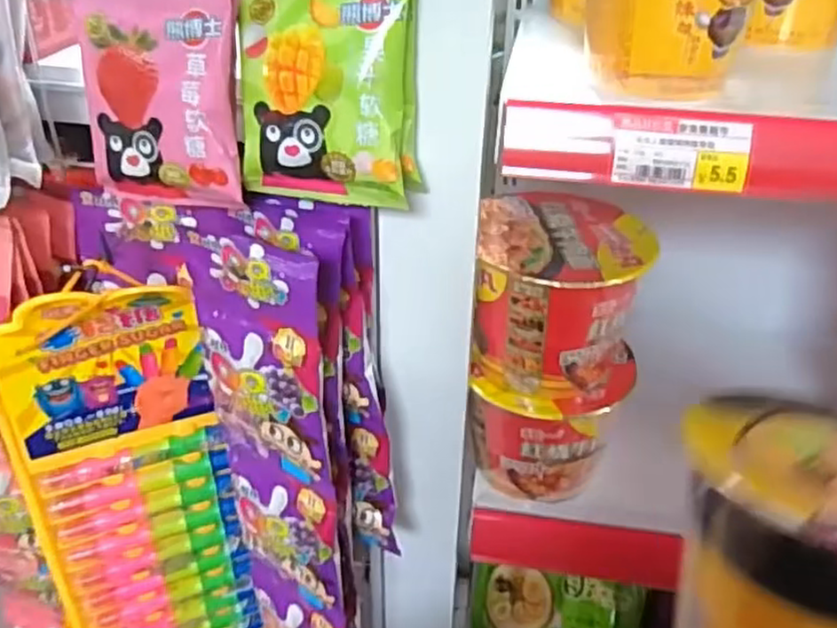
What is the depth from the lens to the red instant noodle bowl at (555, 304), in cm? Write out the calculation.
Edges: (559, 194), (559, 393)
Real span across the view ≈ 14.3 cm
Span in the image = 393 - 194 = 199 px
Focal length ≈ 690 px
Depth = focal length * real span / span in the image = 690 * 14.3 / 199 = 49.6 cm
